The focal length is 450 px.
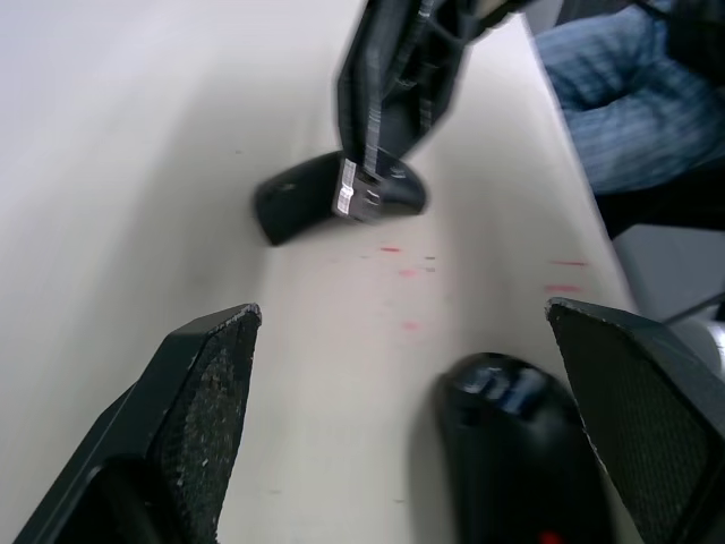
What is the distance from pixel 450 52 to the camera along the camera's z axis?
139 mm

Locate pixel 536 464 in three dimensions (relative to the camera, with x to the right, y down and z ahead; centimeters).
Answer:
(6.5, 7.2, 16.6)

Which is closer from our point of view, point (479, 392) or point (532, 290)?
point (479, 392)

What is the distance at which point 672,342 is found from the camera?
7.0cm

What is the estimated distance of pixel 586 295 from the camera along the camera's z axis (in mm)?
245

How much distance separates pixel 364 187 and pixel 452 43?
0.204ft

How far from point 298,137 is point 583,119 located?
62.4 cm

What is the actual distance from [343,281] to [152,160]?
0.182 meters

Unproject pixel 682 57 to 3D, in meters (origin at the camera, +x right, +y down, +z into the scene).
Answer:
(0.560, -0.376, 0.768)

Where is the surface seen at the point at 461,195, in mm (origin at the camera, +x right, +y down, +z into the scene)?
(66, -51, 298)

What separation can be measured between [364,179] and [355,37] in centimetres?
3.7

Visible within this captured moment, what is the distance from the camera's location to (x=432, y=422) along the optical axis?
200 mm

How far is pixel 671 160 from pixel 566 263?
65.6 cm

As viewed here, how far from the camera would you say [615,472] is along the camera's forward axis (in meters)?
0.077

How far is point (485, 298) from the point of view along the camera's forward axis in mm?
243

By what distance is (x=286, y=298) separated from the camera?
9.59 inches

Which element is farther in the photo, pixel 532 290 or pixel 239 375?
pixel 532 290

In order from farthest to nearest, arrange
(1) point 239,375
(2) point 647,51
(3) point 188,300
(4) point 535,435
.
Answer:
(2) point 647,51, (3) point 188,300, (4) point 535,435, (1) point 239,375

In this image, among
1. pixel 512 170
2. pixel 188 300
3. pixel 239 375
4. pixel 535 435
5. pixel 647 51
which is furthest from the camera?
pixel 647 51

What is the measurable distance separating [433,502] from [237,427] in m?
0.124

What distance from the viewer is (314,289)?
24.8 centimetres

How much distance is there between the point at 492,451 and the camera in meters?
0.170
